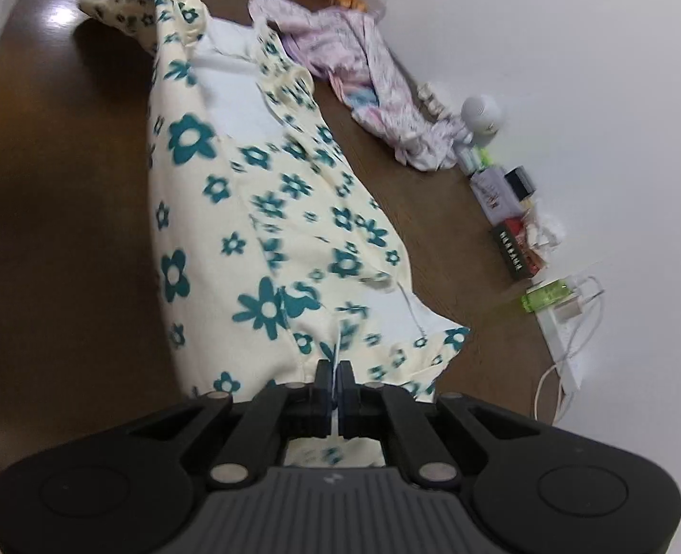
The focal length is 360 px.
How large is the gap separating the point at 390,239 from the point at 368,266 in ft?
0.141

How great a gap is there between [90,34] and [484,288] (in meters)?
0.613

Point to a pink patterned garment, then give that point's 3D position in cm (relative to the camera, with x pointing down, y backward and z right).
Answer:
(359,78), at (-30.0, -48.0, 2.9)

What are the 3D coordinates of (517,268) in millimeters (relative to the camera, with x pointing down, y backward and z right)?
(-16, -571, 311)

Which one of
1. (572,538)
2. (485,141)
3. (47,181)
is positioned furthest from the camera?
(485,141)

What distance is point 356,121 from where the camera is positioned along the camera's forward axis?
47.2 cm

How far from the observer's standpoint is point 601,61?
1.455ft

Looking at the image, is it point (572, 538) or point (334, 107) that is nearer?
point (572, 538)

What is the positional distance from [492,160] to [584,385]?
49.4cm

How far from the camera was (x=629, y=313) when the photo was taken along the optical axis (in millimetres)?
492

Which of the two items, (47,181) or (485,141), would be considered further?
(485,141)

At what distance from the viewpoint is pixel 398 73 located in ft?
1.791

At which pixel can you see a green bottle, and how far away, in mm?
(547,294), 537 mm

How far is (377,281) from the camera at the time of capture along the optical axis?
335 mm

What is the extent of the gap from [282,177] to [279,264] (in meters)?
0.095

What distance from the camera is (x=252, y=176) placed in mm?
296

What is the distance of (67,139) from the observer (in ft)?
0.683

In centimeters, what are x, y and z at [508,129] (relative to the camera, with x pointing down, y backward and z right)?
(-30.0, -62.5, 34.2)

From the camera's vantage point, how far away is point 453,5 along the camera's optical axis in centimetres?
63.3
